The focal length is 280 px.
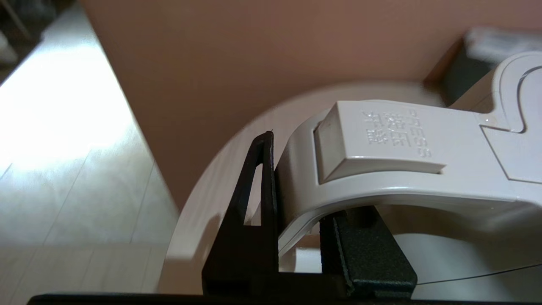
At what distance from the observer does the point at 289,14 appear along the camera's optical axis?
14.74 inches

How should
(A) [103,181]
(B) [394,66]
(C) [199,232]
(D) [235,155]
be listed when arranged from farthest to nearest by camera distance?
1. (A) [103,181]
2. (B) [394,66]
3. (D) [235,155]
4. (C) [199,232]

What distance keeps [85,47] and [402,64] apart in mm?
1993

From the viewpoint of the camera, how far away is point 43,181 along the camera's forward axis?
119.7cm

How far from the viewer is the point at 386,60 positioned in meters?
0.439

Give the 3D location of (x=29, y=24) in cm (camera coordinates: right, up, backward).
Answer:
(-149.4, 80.2, -168.6)

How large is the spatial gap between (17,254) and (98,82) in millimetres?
981

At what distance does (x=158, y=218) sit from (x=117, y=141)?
1.621 feet

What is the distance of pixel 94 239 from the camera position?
1.064 meters

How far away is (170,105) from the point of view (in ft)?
1.651

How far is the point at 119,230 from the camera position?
1093mm

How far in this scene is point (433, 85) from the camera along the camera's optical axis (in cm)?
46.6

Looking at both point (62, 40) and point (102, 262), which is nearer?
point (102, 262)

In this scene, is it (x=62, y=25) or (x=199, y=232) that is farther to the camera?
(x=62, y=25)

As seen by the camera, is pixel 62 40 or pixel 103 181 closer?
pixel 103 181

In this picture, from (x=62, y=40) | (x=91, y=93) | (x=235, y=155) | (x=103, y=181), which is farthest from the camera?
(x=62, y=40)

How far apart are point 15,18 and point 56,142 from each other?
2.900 ft

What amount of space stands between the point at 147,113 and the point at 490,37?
0.564 metres

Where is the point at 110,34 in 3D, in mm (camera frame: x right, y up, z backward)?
(-229, 172, -388)

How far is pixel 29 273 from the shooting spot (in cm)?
98.1

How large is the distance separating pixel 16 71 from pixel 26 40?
0.238m

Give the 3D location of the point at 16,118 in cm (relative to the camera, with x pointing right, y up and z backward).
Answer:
(-129.9, 18.8, -138.9)

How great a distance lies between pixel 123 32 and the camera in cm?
38.7
